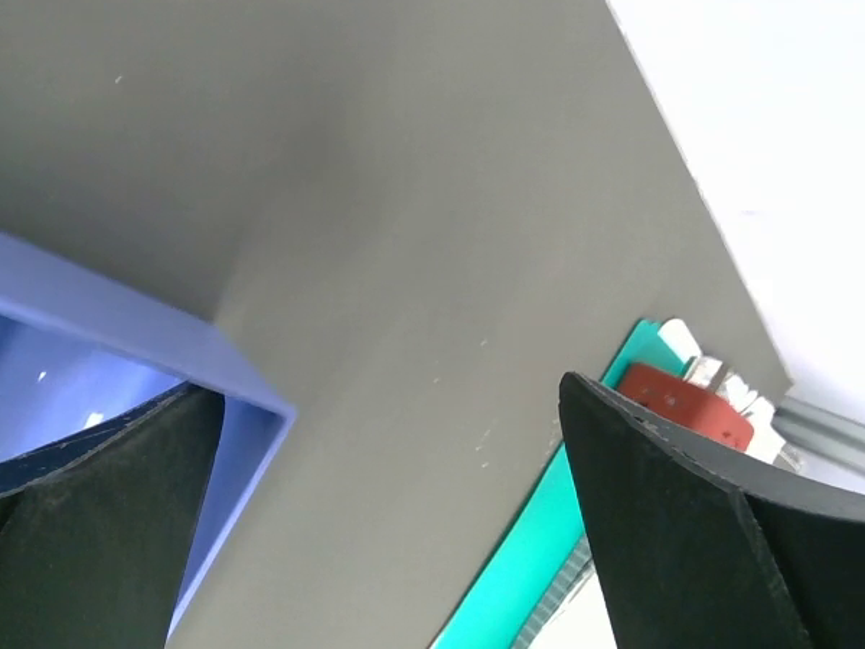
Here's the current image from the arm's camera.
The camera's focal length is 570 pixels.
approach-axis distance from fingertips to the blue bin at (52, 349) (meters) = 0.02
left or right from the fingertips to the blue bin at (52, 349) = left
